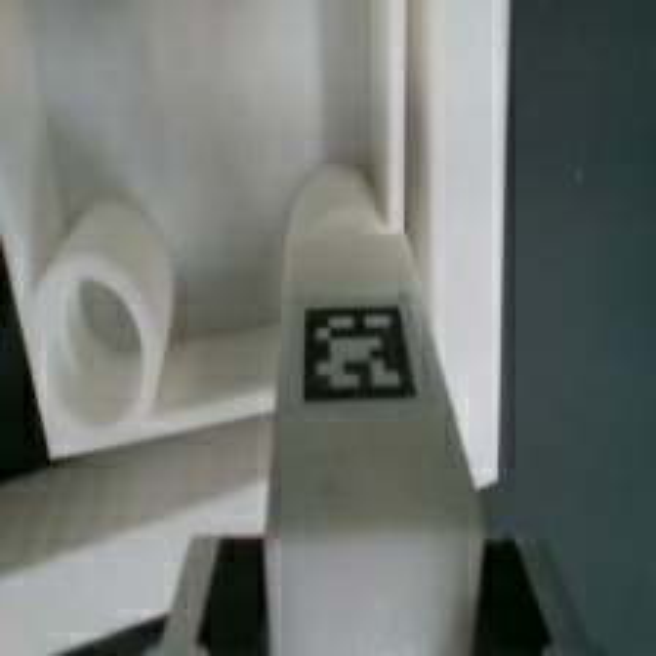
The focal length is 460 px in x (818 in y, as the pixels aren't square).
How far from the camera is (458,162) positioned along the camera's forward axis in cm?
12.5

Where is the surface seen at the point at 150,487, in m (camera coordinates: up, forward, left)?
(-0.029, 0.145, 0.057)

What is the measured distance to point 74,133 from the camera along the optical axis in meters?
0.137

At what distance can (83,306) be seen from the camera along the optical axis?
0.484 feet

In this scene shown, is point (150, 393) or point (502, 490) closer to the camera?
point (150, 393)

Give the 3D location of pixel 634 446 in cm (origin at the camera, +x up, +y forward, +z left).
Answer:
(-2.9, 19.6, -12.7)

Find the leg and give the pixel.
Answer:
[367, 440]

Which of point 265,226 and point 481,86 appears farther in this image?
point 265,226

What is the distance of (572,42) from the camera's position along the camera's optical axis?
15.0 cm

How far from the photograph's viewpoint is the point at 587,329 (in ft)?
0.584

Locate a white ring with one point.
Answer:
[103, 323]

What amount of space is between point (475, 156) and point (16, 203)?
0.420 ft

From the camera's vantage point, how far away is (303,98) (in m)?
0.144

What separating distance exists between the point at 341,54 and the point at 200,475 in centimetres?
8.5

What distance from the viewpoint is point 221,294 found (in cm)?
15.6

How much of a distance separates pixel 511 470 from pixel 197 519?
0.124m

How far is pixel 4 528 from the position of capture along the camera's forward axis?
0.151 meters

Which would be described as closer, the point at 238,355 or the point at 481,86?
the point at 481,86

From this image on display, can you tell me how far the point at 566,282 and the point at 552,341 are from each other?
0.54 inches
